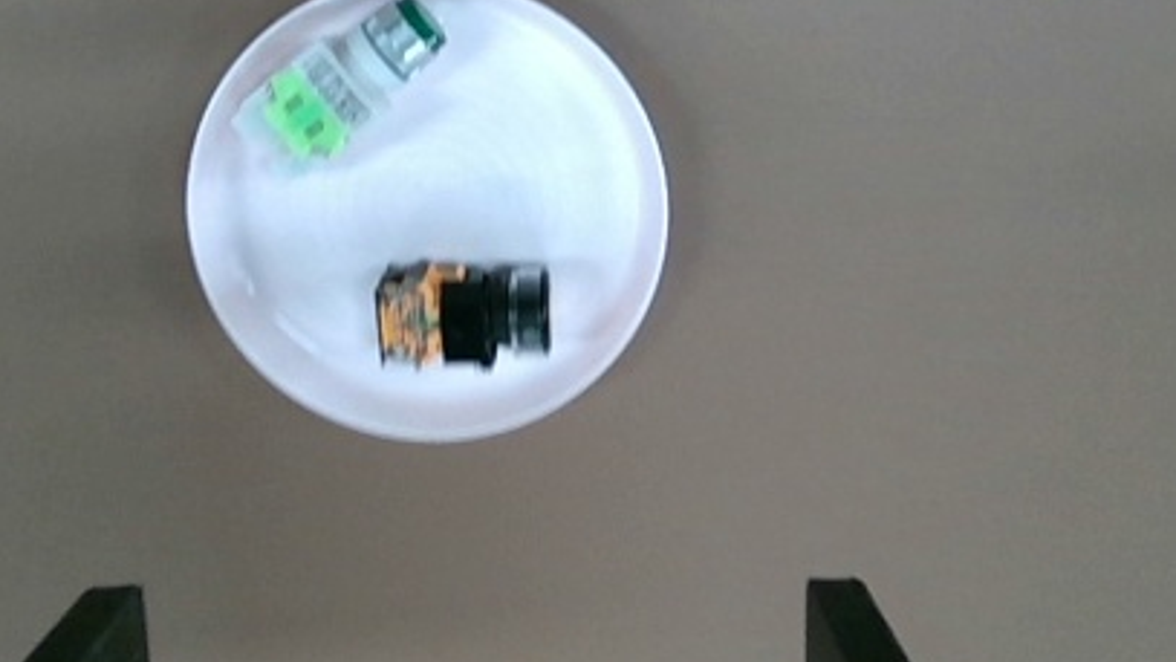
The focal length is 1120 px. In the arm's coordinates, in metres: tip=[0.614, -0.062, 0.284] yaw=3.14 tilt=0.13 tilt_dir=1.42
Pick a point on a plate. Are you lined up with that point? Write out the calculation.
Plate: at (515, 154)
Where the gripper would land: (528, 171)
Offset right in the image ≈ -0.005 m
Offset up in the image ≈ 0.007 m
Image right, in the arm's axes = (cos(yaw), sin(yaw)) = (cos(3.14), sin(3.14)) = (-1.000, 0.002)
Image up, in the arm's axes = (-sin(yaw), cos(yaw)) = (-0.002, -1.000)
Move = offset right · image right + offset up · image up = -0.005 · (-1.000, 0.002) + 0.007 · (-0.002, -1.000) = (0.005, -0.007) m
Goal = tip + move = (0.614, -0.062) + (0.005, -0.007) = (0.619, -0.069) m
Length of the move = √(0.005² + (-0.007)²) = 0.009 m
Lined up (within 0.02 m)? 0.009 < 0.02, so yes
